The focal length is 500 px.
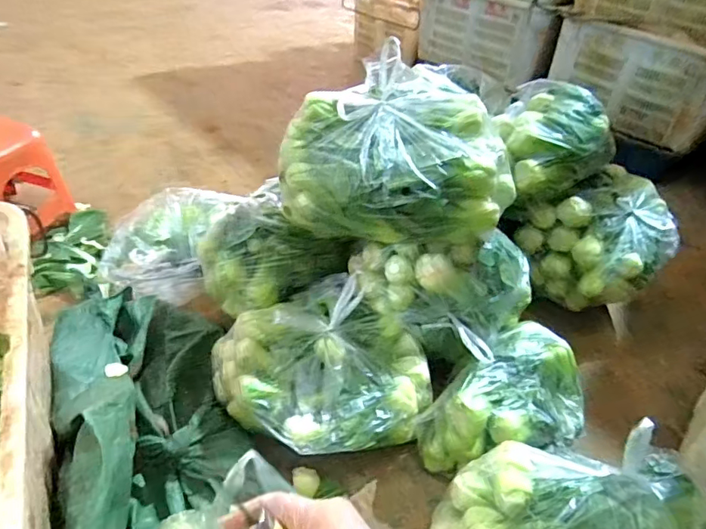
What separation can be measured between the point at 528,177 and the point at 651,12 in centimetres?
98.0

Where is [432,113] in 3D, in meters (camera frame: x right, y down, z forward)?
(0.137, -0.260, 0.857)

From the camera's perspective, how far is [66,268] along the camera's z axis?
3.792ft

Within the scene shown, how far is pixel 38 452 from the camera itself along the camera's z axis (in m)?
0.65

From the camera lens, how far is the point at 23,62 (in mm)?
2233

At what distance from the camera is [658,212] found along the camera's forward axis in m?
1.15

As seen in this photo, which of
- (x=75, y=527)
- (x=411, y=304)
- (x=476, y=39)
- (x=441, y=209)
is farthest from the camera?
(x=476, y=39)

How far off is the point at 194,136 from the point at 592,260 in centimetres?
136.8

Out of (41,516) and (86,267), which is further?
(86,267)

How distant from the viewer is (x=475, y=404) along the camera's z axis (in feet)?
2.67

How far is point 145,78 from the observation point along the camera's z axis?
7.444ft

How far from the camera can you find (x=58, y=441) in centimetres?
73.5

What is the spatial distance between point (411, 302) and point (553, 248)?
1.442 ft

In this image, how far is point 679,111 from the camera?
1664 millimetres

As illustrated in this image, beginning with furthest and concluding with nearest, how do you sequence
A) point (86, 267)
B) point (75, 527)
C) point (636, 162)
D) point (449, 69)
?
point (636, 162), point (449, 69), point (86, 267), point (75, 527)

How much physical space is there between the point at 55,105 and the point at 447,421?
1786 millimetres

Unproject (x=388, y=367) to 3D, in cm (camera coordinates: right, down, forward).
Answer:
(6.3, 18.4, 88.7)

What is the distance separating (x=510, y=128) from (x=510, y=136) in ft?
0.10

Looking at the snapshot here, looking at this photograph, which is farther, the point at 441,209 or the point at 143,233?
the point at 143,233

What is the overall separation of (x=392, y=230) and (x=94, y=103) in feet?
5.08

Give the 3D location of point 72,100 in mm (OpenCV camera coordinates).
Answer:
(-1046, -610, 1851)

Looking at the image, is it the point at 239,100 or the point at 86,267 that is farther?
the point at 239,100

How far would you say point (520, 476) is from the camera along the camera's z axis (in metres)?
0.68
